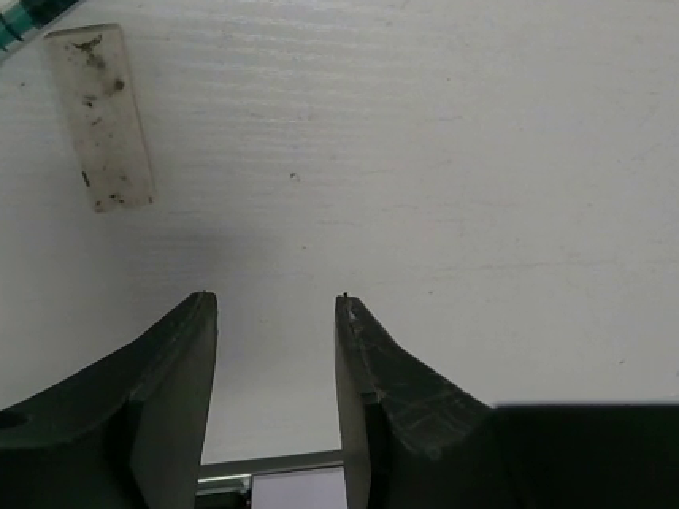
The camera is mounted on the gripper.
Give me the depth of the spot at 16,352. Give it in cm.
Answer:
Roughly 21.6 cm from the viewpoint.
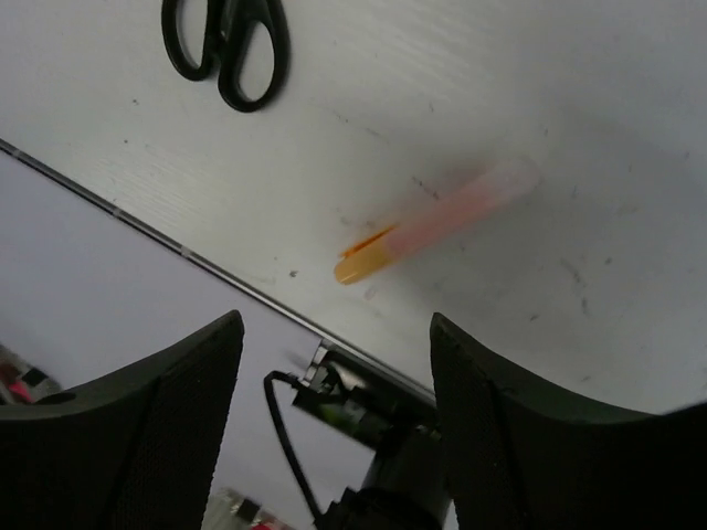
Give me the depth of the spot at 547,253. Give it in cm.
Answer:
Roughly 20.4 cm from the viewpoint.
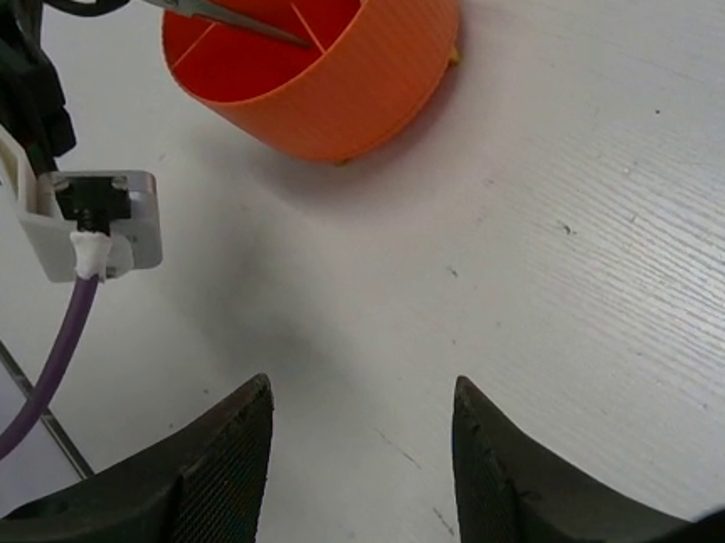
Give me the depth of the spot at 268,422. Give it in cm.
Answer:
Roughly 13.9 cm from the viewpoint.
